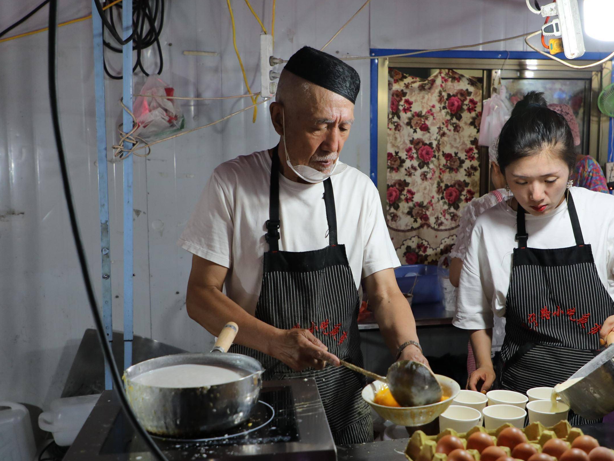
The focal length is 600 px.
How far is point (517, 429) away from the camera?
4.00ft

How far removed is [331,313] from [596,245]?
109 cm

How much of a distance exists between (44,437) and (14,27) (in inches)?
106

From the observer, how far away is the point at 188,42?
3959 millimetres

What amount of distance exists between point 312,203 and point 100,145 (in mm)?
1313

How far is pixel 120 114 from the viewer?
3956 mm

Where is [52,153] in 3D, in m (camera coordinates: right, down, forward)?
(-1.65, -0.51, 4.00)

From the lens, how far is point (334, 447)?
1.08 m

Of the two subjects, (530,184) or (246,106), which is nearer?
(530,184)

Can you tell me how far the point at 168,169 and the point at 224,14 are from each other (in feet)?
3.57

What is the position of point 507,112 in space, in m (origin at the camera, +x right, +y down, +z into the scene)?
(1.36, -0.80, 3.94)

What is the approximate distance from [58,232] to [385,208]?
2.21 m

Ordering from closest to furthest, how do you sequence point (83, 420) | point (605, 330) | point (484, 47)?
point (605, 330) → point (83, 420) → point (484, 47)

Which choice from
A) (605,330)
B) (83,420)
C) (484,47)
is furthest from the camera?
(484,47)

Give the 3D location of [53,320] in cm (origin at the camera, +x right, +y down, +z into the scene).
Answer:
(-169, 60, 413)

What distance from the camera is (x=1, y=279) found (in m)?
4.07

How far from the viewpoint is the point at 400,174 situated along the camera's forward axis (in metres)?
4.19

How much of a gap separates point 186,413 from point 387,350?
2.72 m

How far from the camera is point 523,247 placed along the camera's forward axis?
90.4 inches

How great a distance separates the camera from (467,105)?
4176 mm

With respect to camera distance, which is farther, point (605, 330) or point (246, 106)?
point (246, 106)

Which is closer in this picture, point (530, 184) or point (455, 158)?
point (530, 184)

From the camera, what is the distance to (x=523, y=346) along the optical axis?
7.28 feet
